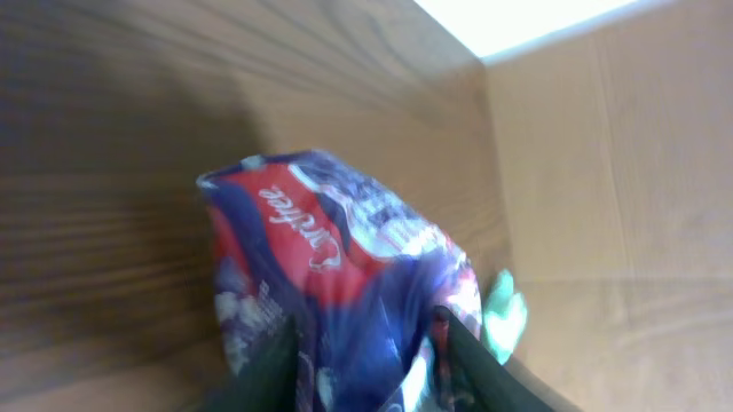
claw alignment to the crinkled red-and-blue packet at [332, 252]	Left by 1 centimeter, then up by 2 centimeters.
